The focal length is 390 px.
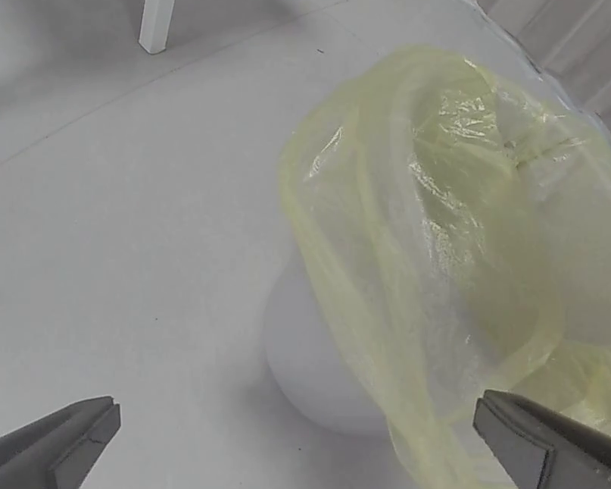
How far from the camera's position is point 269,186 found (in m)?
0.43

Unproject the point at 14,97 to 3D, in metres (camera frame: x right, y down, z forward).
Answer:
(-0.308, -0.151, 0.334)

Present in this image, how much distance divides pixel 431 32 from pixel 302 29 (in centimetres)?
39.3

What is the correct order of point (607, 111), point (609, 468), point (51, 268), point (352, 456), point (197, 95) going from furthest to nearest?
1. point (607, 111)
2. point (197, 95)
3. point (352, 456)
4. point (51, 268)
5. point (609, 468)

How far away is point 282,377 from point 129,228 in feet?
0.62

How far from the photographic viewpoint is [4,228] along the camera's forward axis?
28.5cm

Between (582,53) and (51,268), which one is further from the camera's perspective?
(582,53)

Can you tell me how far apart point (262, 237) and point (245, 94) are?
0.660 ft

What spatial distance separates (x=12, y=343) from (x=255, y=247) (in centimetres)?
23.3

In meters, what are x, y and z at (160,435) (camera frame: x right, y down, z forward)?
(-0.110, 0.149, 0.278)

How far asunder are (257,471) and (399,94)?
0.966ft

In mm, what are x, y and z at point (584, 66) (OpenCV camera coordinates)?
(899, -546, 1024)

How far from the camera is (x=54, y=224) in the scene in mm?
308

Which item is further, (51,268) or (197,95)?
(197,95)

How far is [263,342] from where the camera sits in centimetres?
34.8

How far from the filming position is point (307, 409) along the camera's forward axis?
1.076ft

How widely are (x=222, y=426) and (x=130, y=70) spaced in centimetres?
39.5

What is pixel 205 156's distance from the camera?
0.41 meters

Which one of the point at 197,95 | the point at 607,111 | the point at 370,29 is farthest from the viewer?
the point at 607,111

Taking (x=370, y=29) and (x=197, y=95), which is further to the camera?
(x=370, y=29)

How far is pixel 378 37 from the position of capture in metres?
0.69

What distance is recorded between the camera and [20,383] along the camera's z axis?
247 mm

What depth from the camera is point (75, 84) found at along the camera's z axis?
0.37 meters
